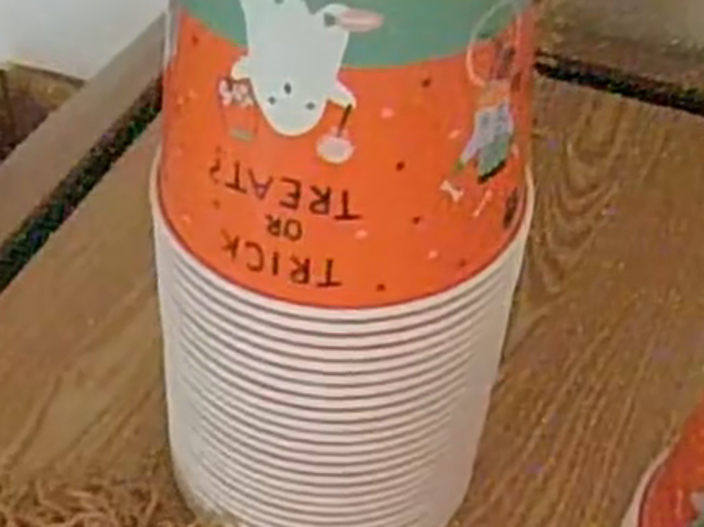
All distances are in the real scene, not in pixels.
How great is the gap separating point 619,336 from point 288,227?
34.9 centimetres

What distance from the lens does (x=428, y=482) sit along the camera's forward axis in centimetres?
57.0

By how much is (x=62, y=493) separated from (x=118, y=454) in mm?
40

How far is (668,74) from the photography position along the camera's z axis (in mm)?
912

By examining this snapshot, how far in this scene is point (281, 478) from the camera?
532 millimetres

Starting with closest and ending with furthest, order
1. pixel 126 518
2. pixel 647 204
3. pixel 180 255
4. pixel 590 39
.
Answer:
pixel 180 255, pixel 126 518, pixel 647 204, pixel 590 39

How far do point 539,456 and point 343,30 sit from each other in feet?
1.11

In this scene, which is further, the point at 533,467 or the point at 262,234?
the point at 533,467

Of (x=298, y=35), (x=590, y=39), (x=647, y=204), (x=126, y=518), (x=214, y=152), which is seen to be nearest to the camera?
(x=298, y=35)

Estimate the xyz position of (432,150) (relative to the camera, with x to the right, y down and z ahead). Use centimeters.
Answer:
(2.8, -4.0, 40.5)

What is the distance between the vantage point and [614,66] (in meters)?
0.92

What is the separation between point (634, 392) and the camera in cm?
67.6

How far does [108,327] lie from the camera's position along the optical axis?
688 mm

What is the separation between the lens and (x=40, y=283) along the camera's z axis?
70.7cm

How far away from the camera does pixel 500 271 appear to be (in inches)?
19.52

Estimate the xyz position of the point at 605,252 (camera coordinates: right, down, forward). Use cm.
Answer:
(16.9, -0.8, 76.8)

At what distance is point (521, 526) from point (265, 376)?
7.36 inches

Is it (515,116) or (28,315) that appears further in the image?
(28,315)

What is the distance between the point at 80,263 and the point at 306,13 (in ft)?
1.28

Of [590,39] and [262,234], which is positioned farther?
[590,39]

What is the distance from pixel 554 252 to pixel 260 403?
0.32 meters

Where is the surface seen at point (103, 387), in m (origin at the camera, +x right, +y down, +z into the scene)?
(-0.145, 0.072, 0.655)

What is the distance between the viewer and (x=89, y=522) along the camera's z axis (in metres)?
0.55
